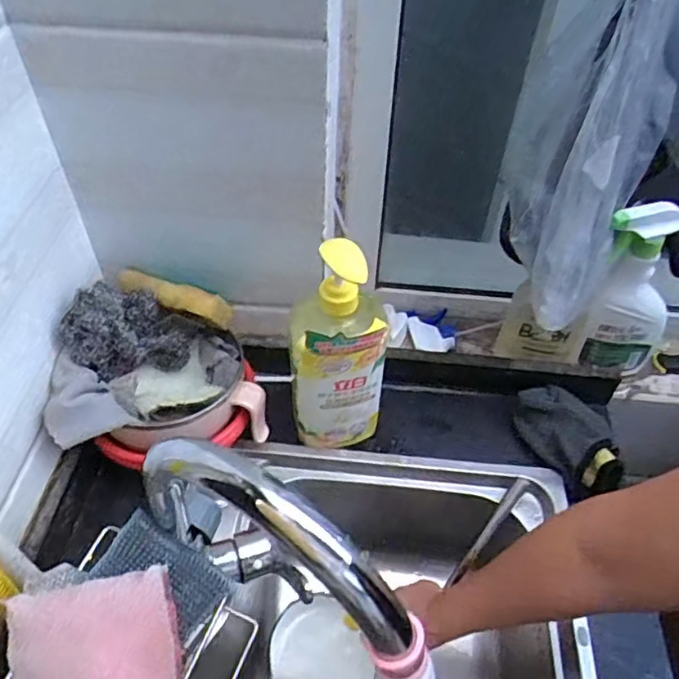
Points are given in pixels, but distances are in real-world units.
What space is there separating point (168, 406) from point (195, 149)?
0.805 feet

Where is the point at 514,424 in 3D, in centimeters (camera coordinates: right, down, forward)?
(20.2, 9.9, 68.2)

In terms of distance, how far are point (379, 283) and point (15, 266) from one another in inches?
17.29

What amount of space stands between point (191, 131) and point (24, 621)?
0.40 metres

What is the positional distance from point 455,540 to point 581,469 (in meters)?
0.19

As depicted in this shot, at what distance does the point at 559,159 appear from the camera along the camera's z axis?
0.56 meters

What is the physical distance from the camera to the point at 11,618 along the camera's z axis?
38.1 centimetres

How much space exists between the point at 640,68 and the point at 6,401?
607 millimetres

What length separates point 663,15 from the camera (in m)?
0.47

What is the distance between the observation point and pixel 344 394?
23.48 inches

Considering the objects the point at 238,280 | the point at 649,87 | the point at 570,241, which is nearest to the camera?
the point at 649,87

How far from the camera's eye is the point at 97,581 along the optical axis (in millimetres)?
397

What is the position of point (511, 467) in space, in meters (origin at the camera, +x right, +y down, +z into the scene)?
(0.190, 0.141, 0.650)

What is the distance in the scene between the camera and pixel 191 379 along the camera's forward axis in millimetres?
632

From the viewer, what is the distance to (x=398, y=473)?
0.66 metres

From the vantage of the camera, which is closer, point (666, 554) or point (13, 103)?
point (666, 554)

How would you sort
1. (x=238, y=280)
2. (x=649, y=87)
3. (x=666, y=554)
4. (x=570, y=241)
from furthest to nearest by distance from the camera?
(x=238, y=280) → (x=570, y=241) → (x=649, y=87) → (x=666, y=554)

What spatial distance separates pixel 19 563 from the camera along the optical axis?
0.49 metres

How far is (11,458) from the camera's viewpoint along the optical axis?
1.689ft

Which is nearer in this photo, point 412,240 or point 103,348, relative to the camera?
point 103,348

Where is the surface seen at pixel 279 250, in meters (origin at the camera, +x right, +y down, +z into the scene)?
(-0.063, -0.092, 0.612)

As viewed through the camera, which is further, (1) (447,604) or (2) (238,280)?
(2) (238,280)

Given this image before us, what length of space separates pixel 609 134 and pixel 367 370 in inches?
11.99
